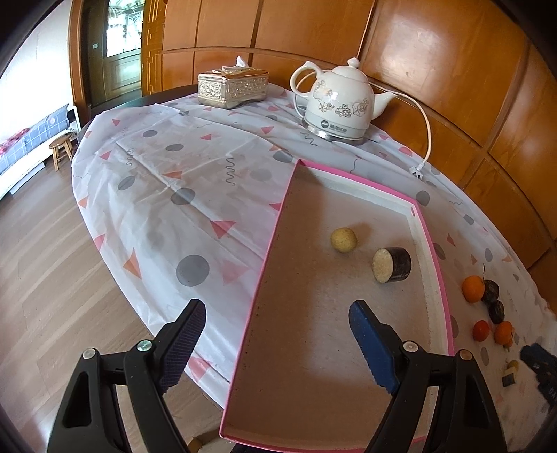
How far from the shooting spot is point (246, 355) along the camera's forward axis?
13.9 cm

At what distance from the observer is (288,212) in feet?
0.774

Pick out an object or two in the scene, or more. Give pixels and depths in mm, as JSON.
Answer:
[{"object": "round tan fruit", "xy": [344, 239], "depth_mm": 200}, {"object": "dark-skinned cylindrical chunk", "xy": [393, 265], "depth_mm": 175}]

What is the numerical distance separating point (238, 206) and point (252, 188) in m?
0.039

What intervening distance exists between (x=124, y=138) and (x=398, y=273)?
19.58 inches

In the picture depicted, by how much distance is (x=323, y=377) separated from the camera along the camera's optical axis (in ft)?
0.447

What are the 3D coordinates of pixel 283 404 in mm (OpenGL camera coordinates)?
(4, -114, -120)

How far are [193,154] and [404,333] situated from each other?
36.0 cm

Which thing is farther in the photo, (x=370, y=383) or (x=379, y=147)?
(x=379, y=147)

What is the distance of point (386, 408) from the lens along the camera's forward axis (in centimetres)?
12.0

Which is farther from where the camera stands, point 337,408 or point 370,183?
point 370,183

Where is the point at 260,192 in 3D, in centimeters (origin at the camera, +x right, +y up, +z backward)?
(-2.0, 6.1, -25.7)

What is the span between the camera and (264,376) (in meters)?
0.132

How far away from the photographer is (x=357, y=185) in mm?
273

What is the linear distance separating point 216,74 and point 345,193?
0.424 metres

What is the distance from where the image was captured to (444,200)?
31.2 centimetres

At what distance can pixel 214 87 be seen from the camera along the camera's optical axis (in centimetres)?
40.5

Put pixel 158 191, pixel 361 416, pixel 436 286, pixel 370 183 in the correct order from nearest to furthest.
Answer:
pixel 361 416 < pixel 436 286 < pixel 158 191 < pixel 370 183
